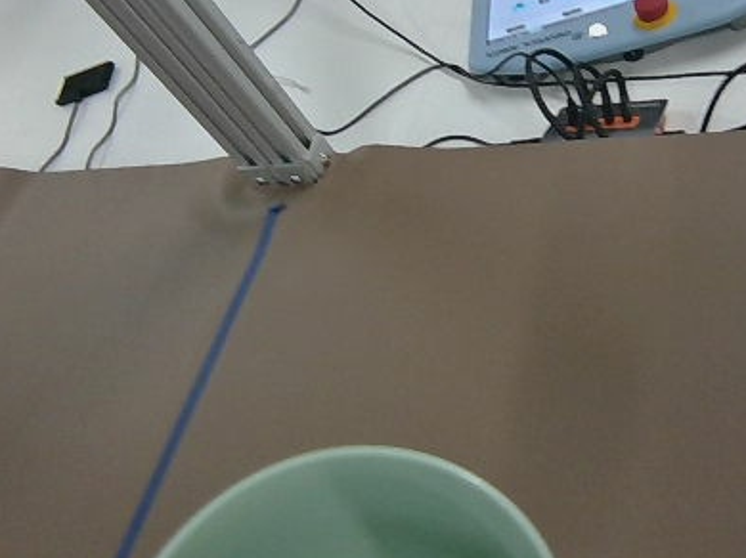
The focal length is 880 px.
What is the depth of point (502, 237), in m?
0.578
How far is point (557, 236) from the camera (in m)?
0.561
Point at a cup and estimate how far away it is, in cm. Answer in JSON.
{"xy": [356, 536], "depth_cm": 20.1}
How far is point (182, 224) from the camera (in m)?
0.724
